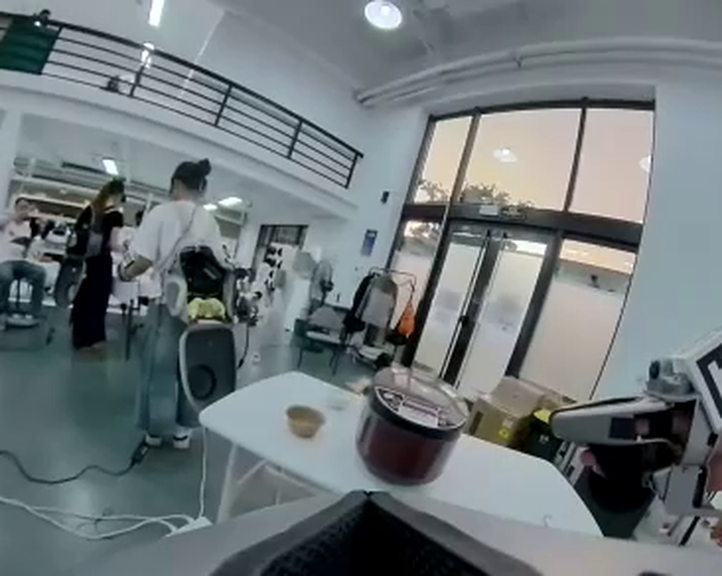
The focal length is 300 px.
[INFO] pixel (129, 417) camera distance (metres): 1.551
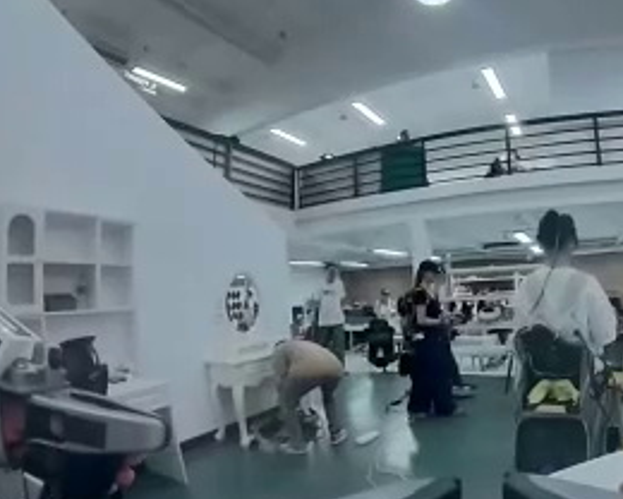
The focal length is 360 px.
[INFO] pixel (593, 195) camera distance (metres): 3.668
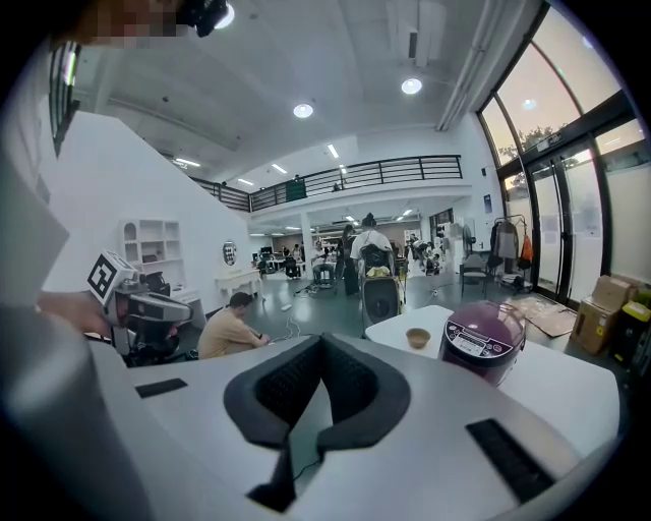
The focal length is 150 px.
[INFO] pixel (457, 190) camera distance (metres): 3.471
